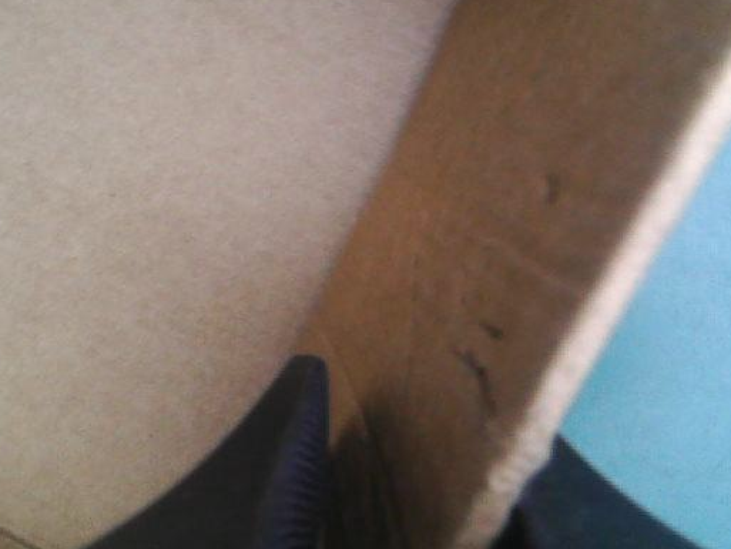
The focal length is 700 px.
What's the distance from my viewpoint to the point at (418, 467)? Answer in a sentence.
It's 9.3 centimeters away.

How far away does the point at (146, 498) sit from the point where this was shot? Tell me briefly.
Around 19.0 centimeters.

Tell me the depth offset from the point at (706, 131) to the point at (308, 111). Tell me briefly.
10.5 centimeters farther.

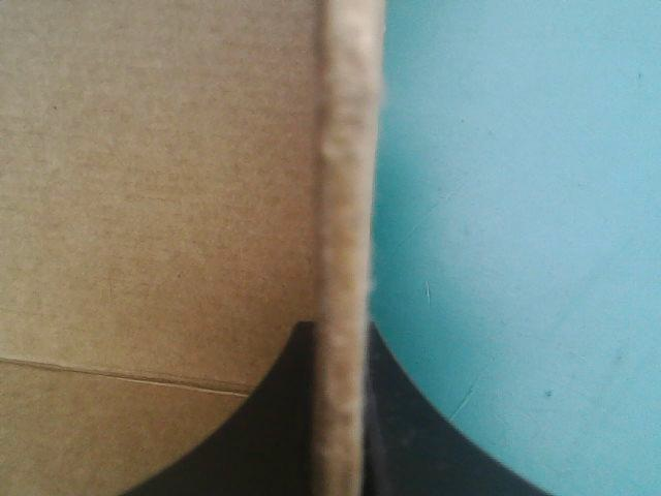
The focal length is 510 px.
What's the distance from my viewpoint to the point at (423, 343)? Answer in a sentence.
It's 27.2 centimeters away.

How far away does the point at (593, 402) sit from the point where this was shot? Tell me briefly.
Around 25.2 centimeters.

Tell me the depth offset from the point at (277, 465) to the point at (551, 209). Tell me briefly.
20.4 centimeters farther.

